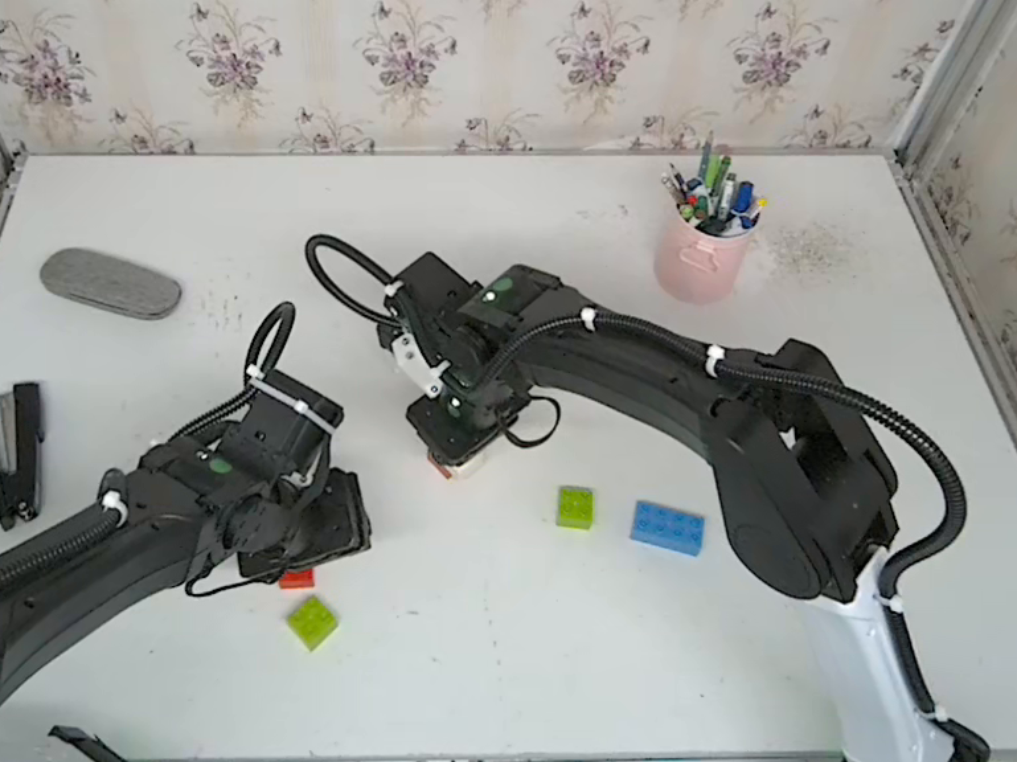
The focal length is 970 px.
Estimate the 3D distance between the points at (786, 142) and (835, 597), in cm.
82.5
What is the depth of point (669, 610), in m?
0.86
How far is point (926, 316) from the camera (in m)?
1.09
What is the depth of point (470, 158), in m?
1.25
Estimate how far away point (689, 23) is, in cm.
113.3
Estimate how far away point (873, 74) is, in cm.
118.6
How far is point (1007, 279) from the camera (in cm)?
110.9
